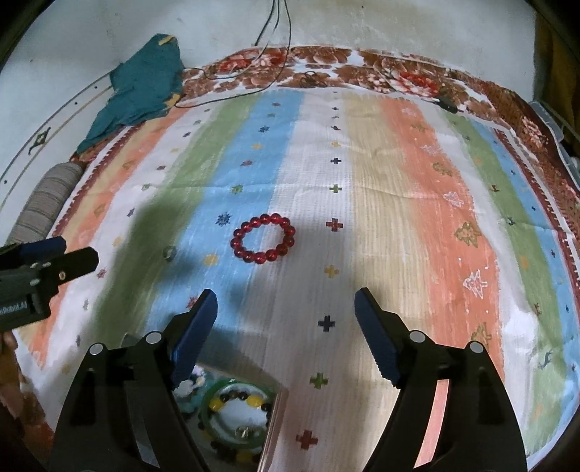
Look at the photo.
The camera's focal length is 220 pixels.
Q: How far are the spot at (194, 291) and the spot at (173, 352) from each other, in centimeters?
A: 18.0 cm
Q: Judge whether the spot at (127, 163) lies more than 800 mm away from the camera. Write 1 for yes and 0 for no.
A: 0
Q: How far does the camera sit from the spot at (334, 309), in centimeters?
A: Its depth is about 20.7 cm.
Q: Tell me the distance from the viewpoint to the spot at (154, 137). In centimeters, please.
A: It's roughly 46.6 cm from the lens.
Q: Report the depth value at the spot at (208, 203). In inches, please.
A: The depth is 12.1 in.
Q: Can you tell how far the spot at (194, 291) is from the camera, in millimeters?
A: About 232 mm from the camera.
